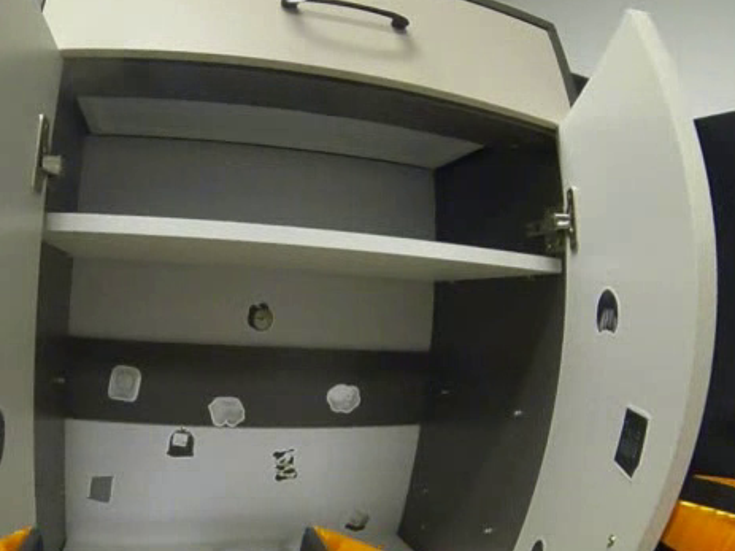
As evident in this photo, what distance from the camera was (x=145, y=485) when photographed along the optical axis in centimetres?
55.4

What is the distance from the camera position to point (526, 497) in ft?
1.575

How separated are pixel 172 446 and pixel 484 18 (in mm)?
691

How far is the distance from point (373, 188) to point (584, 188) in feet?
1.041

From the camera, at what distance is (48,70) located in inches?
11.24

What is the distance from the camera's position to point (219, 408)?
0.599 metres

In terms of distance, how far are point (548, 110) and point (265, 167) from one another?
365 mm

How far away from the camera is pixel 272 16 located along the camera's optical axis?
387mm

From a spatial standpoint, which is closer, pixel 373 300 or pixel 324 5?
pixel 324 5

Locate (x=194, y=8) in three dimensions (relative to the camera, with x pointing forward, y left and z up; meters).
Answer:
(0.360, 0.121, 0.260)

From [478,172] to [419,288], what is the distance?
0.200m

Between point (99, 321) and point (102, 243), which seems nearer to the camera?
point (102, 243)

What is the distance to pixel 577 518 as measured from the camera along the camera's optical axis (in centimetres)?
40.6

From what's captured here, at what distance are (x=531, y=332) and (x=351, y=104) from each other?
0.318m

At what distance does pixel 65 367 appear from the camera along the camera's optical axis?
0.503 meters

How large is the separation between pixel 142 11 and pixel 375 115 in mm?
246

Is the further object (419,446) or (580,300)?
(419,446)

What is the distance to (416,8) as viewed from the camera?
452mm

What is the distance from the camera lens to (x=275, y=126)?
1.811 ft

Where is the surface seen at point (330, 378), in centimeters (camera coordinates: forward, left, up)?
(66.2, 4.5, -15.4)

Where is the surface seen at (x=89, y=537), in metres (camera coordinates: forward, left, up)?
(0.516, 0.339, -0.404)
